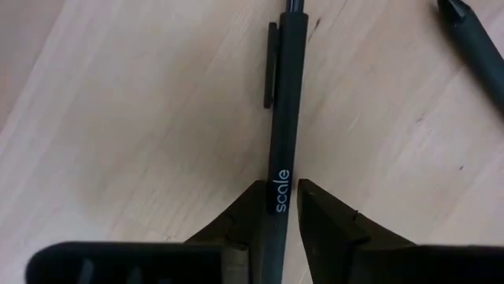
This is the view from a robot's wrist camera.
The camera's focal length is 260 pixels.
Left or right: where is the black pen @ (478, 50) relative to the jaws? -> right
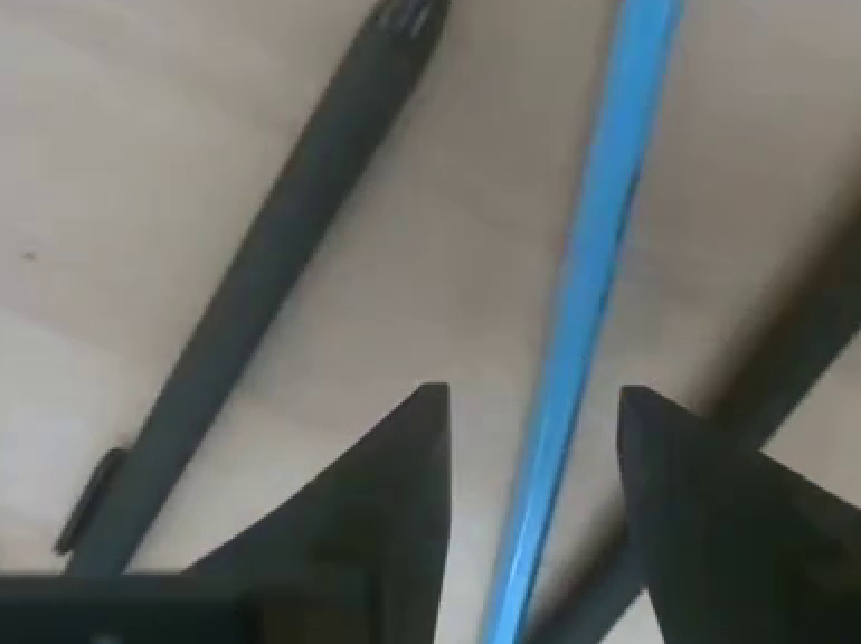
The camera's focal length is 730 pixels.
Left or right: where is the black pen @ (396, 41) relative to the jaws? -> left
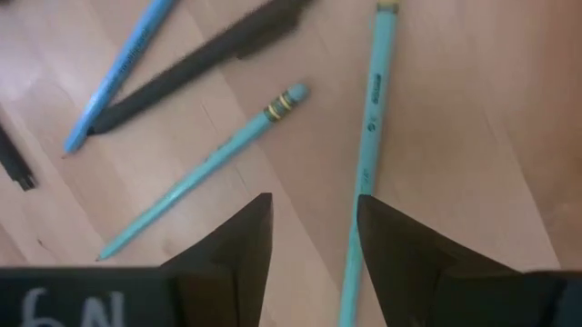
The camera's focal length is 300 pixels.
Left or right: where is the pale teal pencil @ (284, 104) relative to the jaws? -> left
